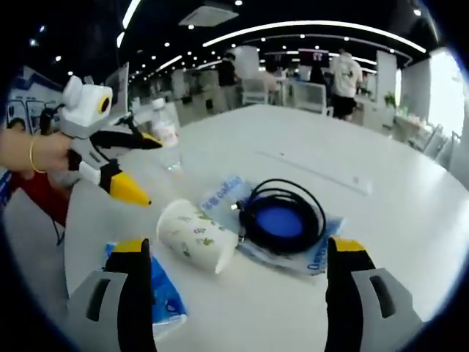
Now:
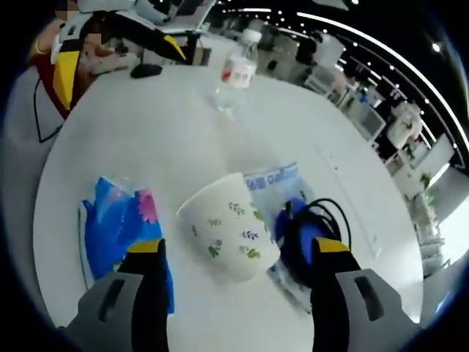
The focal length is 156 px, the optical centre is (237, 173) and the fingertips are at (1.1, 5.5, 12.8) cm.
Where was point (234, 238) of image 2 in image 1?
[190, 237]
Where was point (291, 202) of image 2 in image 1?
[240, 200]
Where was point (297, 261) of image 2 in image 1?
[266, 237]
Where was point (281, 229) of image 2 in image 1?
[241, 223]
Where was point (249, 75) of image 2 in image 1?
[173, 133]
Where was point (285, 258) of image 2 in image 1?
[256, 241]
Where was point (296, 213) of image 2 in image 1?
[246, 205]
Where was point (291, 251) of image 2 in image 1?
[256, 233]
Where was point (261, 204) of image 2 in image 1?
[219, 214]
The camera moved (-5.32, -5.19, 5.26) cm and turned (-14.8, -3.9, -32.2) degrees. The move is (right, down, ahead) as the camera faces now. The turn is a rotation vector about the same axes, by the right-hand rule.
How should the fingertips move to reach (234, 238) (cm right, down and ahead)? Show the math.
Match in image 1: (190, 237)
Lens distortion: small
Without the rotation = (190, 237) rotated by (14.8, 3.9, 32.2) degrees = (188, 166)
Parallax in y = 166 - 238 = -72 px
Pixels from centre = 166 - 173 = -7 px
Depth = (focal length * move down - pixels from centre * move ahead) / parallax = (156 * (-5.19) - (-7) * 5.26) / (-72) = (-809.64 - (-36.82)) / (-72) = -772.82 / (-72) = 10.7 cm
Right of the camera ~ -0.2 cm
Down from the camera ~ 4.8 cm
Offset = (right, down, depth) - fingertips = (-0.2, 4.8, 10.7) - (1.1, 5.5, 12.8) = (-1.3, -0.7, -2.1) cm
Between the fingers? yes
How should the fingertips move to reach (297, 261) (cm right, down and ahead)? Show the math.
Match in image 1: (266, 237)
Lens distortion: too large to triangulate
Depth by eye ~ 14.0 cm
Right of the camera ~ 6.5 cm
Down from the camera ~ 9.5 cm
Offset = (right, down, depth) - fingertips = (6.5, 9.5, 14.0) - (1.1, 5.5, 12.8) = (5.4, 4.0, 1.2) cm
Between the fingers? no
